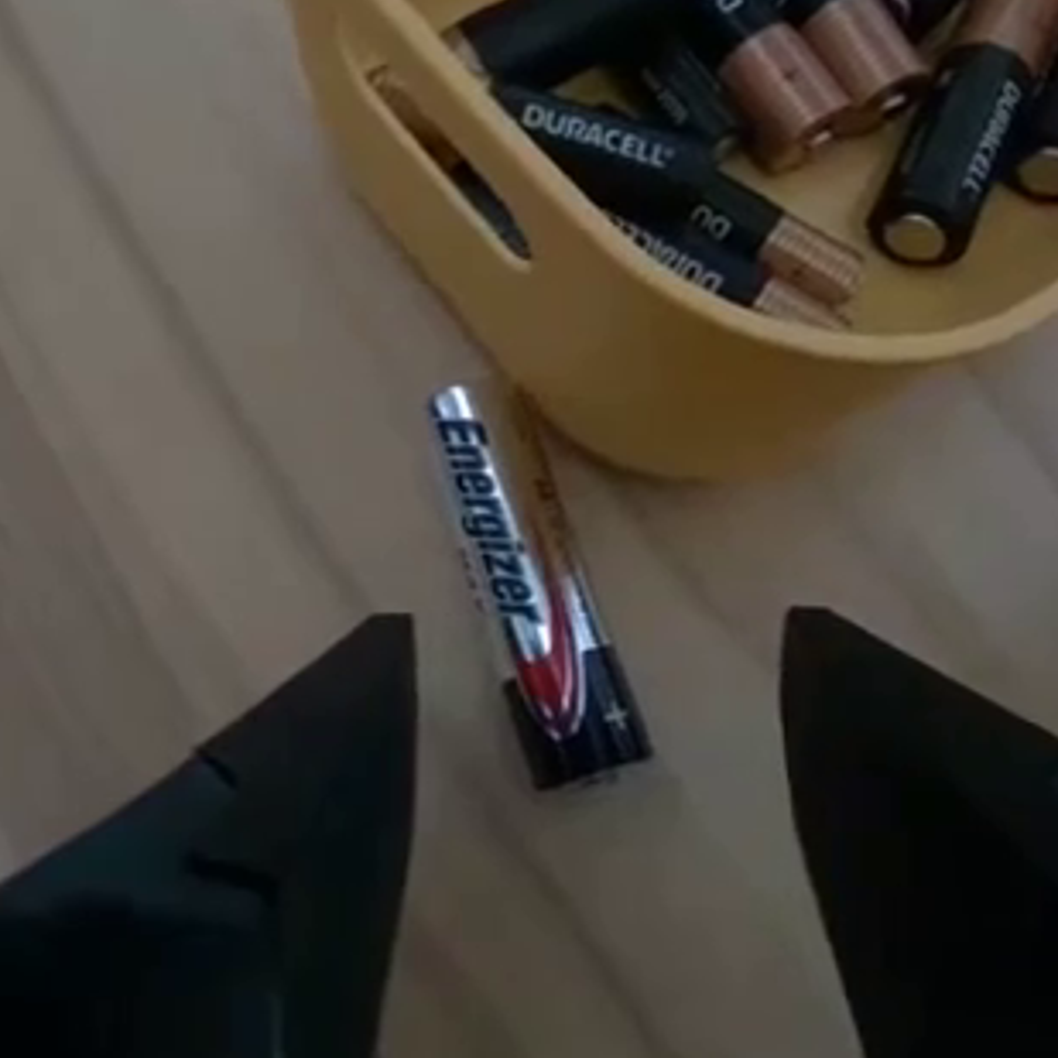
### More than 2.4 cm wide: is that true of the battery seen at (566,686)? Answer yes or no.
No

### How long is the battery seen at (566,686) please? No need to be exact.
5 cm

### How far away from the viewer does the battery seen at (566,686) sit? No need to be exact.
13 cm

